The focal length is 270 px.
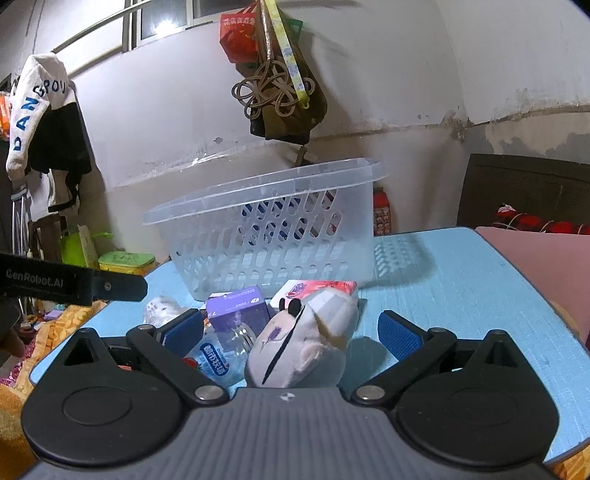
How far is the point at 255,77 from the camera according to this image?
823mm

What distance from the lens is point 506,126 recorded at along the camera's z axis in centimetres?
78.6

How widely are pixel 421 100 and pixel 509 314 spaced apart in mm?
1186

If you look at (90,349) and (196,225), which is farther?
(196,225)

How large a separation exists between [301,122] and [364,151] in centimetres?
36.3

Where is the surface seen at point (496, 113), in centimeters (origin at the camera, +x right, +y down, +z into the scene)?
(86.6, -57.0, 82.4)

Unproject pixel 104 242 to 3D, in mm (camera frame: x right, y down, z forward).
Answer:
(-948, -26, 1165)

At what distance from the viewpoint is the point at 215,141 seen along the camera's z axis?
3.529 feet

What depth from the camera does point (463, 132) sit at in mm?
1061

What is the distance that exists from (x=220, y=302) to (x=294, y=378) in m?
0.132

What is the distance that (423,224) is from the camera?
47.12 inches

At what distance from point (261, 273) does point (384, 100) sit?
1091 mm

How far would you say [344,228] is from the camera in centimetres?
25.9

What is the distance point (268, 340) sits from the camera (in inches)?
5.99

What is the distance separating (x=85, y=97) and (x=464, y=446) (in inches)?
64.70

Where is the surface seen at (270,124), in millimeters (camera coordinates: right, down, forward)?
(-73, -414, 866)

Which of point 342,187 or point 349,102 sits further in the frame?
point 349,102

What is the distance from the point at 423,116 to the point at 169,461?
1.348 m

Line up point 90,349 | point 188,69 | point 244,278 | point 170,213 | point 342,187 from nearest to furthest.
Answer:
point 90,349
point 342,187
point 170,213
point 244,278
point 188,69

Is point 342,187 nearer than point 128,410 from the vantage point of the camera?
No

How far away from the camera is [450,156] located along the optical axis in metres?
1.099

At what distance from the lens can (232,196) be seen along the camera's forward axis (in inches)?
9.94

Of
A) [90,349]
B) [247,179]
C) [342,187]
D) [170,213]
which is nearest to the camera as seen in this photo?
[90,349]
